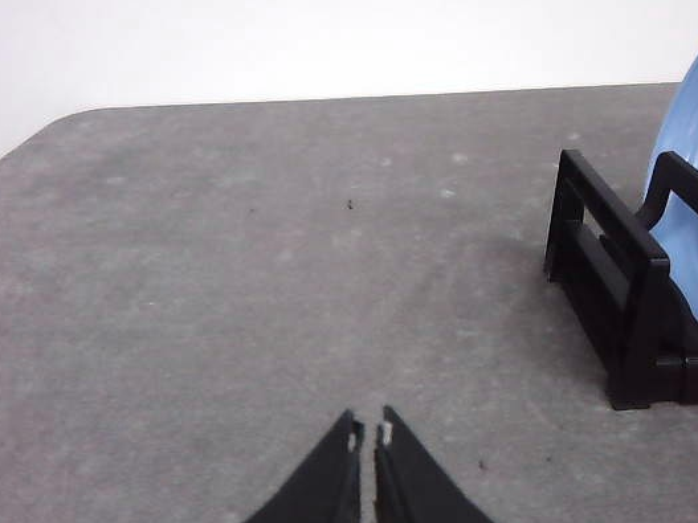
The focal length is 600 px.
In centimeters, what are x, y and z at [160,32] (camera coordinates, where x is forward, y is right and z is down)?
(68.5, -20.7, -25.3)

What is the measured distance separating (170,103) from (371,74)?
9.44 inches

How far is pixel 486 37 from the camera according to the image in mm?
668

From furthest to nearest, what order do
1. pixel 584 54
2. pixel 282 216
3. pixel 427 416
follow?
1. pixel 584 54
2. pixel 282 216
3. pixel 427 416

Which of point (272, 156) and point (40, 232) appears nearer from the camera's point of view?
point (40, 232)

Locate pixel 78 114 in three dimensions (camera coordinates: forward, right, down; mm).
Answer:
(726, -316, -172)

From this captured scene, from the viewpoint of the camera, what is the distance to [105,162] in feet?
1.919

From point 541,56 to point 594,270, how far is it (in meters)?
0.450

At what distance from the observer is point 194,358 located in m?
0.324

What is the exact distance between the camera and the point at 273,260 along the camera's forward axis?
40.6 centimetres

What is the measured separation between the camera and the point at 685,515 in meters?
0.223

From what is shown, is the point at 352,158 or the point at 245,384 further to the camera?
the point at 352,158

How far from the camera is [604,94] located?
0.655m

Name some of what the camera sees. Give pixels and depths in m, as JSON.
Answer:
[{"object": "rack", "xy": [636, 298], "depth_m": 0.247}]

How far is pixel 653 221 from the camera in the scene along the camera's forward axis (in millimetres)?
333

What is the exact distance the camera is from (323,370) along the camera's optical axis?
308mm

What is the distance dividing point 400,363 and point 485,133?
344 mm

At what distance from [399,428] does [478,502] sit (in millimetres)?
145
